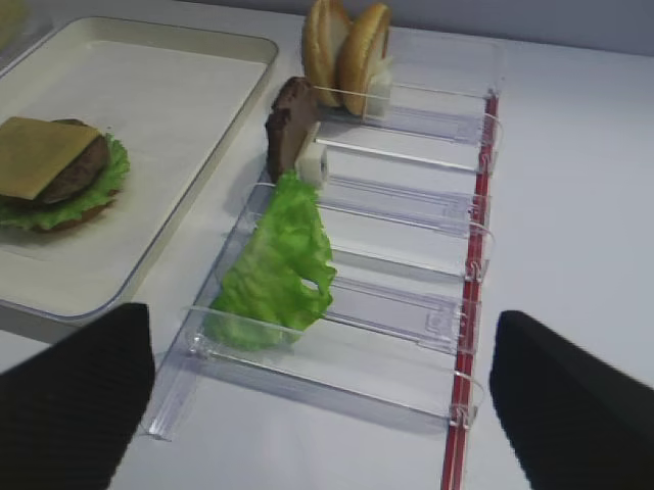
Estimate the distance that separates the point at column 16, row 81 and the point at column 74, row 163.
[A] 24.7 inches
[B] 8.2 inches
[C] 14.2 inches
B
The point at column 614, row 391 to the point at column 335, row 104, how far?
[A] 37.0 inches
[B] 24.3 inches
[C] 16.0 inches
C
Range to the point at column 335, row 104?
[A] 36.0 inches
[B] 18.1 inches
B
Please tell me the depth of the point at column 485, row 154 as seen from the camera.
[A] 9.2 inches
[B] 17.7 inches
B
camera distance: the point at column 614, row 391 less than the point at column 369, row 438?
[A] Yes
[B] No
A
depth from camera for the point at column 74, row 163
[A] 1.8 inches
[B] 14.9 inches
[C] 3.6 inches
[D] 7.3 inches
B
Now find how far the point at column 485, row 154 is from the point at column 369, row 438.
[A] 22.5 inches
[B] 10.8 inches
B
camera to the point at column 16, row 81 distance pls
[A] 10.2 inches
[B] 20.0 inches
B
